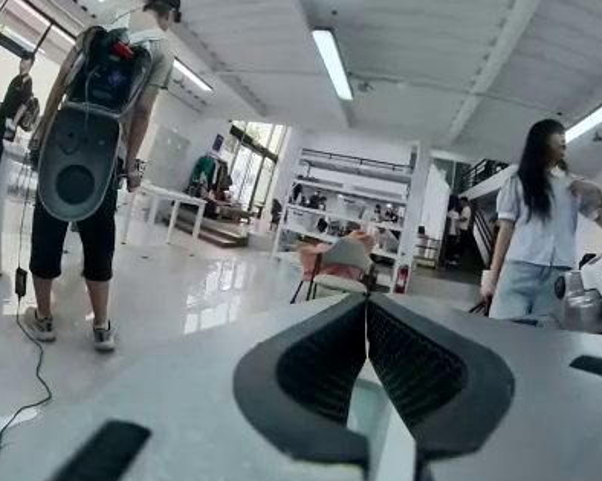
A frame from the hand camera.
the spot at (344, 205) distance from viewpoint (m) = 3.58
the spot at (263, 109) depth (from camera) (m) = 4.34
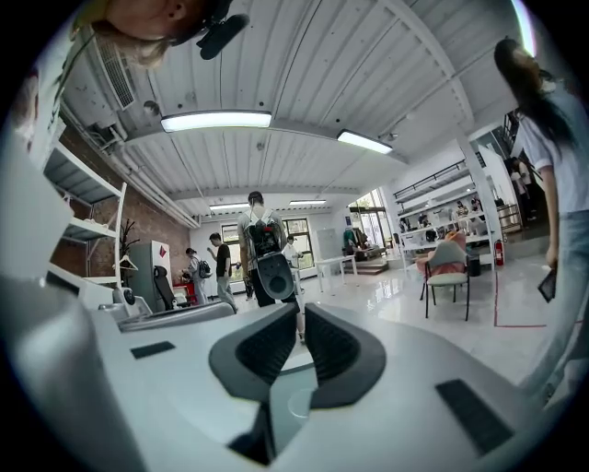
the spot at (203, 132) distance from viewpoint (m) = 1.50
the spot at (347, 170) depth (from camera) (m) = 3.19
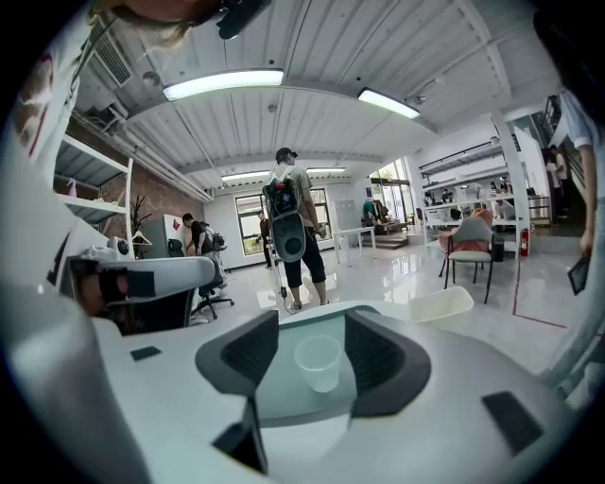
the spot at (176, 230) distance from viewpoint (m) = 1.76
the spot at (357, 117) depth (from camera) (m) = 2.11
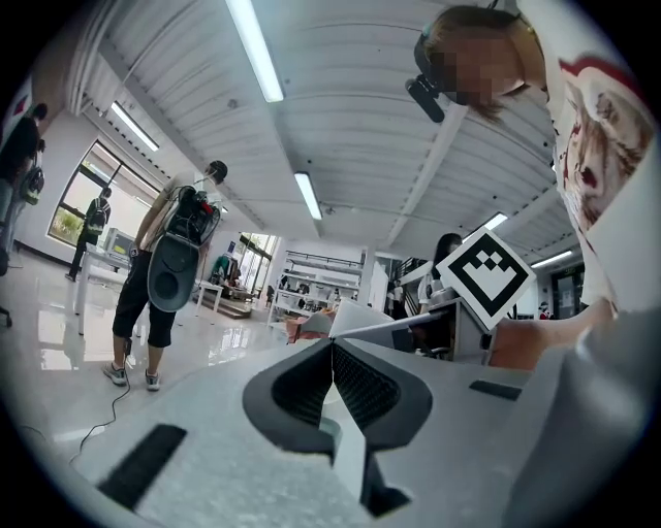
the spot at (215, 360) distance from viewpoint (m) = 1.41
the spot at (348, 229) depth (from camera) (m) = 3.95
